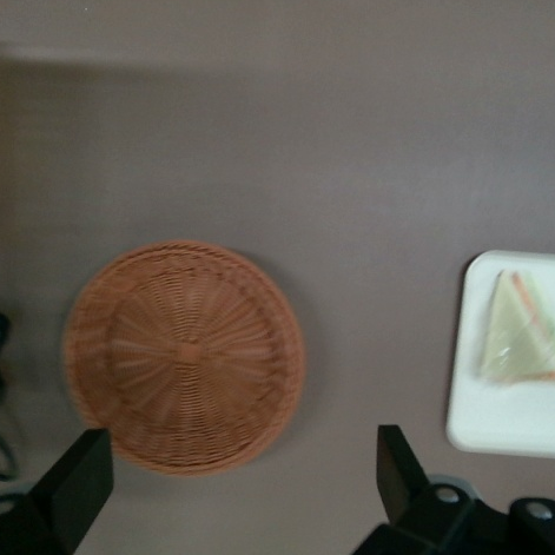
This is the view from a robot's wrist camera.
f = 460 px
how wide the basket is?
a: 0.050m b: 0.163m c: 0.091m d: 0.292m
d
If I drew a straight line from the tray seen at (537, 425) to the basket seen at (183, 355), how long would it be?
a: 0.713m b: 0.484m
b
